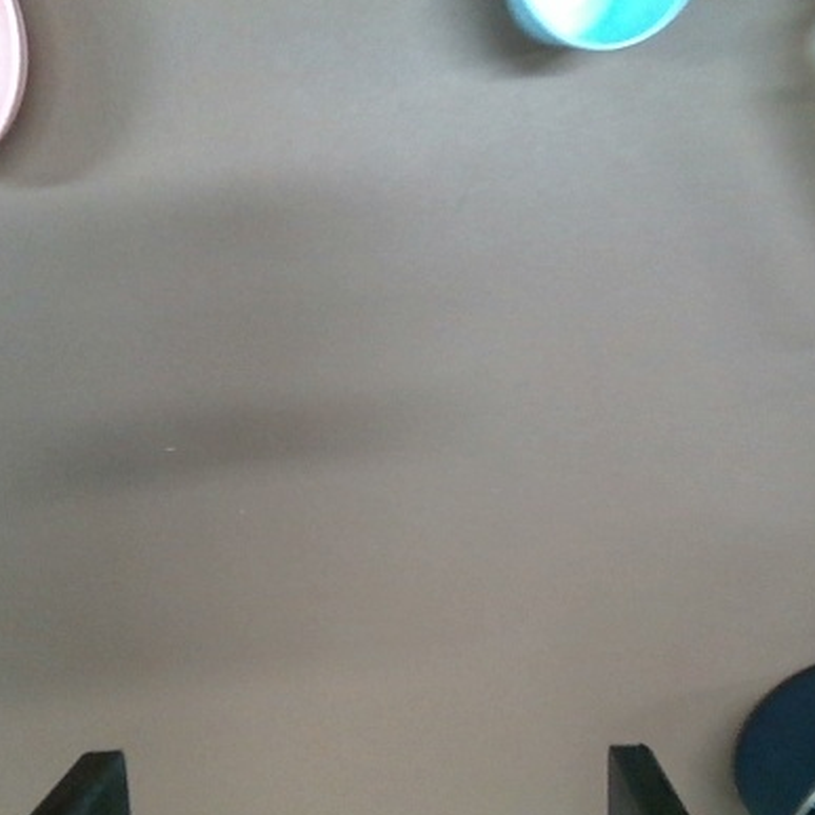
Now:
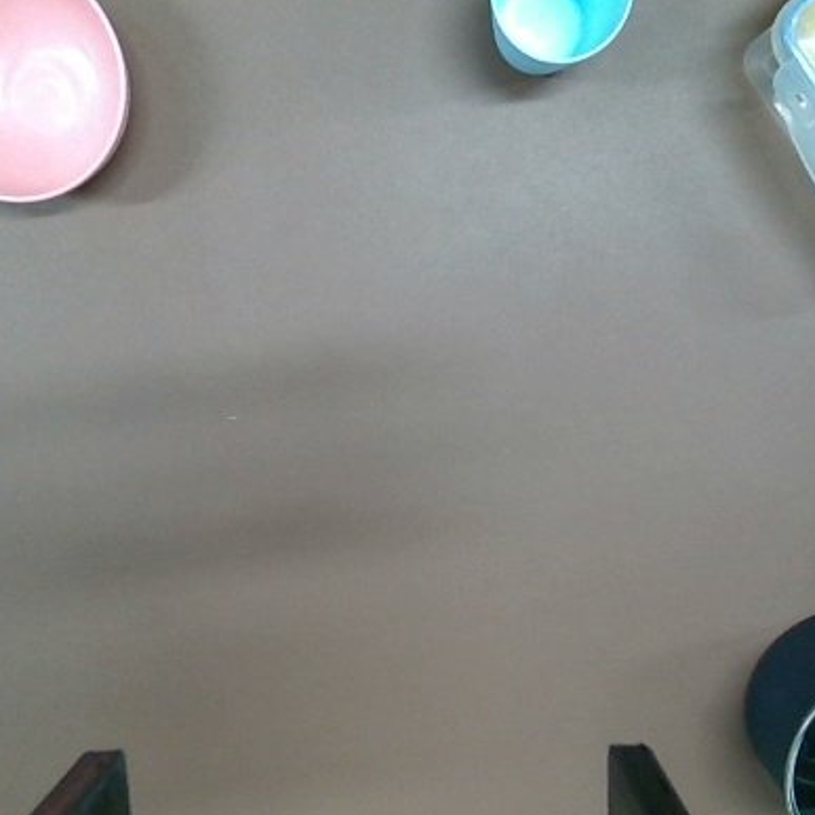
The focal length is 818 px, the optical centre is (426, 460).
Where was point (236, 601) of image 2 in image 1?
[180, 648]
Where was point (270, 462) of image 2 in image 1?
[218, 499]
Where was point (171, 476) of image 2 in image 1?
[99, 514]
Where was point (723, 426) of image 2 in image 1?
[741, 467]
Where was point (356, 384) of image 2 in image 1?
[321, 413]
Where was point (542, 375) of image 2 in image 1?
[540, 408]
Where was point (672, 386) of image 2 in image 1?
[689, 422]
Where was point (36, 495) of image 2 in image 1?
out of view
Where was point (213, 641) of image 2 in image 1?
[154, 690]
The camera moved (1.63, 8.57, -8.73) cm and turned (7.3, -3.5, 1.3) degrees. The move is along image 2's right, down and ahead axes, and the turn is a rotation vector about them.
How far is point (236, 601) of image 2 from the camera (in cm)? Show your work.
In image 1: (180, 648)
Lens distortion: small
Corrected for the turn = (180, 648) rotated by (-7.3, 3.5, -1.3) degrees = (231, 763)
Disparity in y = 763 - 601 = 162 px
Pixels from centre = 763 - 460 = 303 px
Depth = (focal length · move down - pixels from centre · move ahead) / disparity = (818 · 8.57 - 303 · (-8.73)) / 162 = (7010.26 - (-2645.19)) / 162 = 9655.45 / 162 = 59.6 cm
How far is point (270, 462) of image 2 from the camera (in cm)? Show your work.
In image 1: (218, 499)
Lens distortion: small
Corrected for the turn = (218, 499) rotated by (-7.3, 3.5, -1.3) degrees = (270, 608)
Disparity in y = 608 - 462 = 146 px
Pixels from centre = 608 - 460 = 148 px
Depth = (focal length · move down - pixels from centre · move ahead) / disparity = (818 · 8.57 - 148 · (-8.73)) / 146 = (7010.26 - (-1292.04)) / 146 = 8302.3 / 146 = 56.9 cm
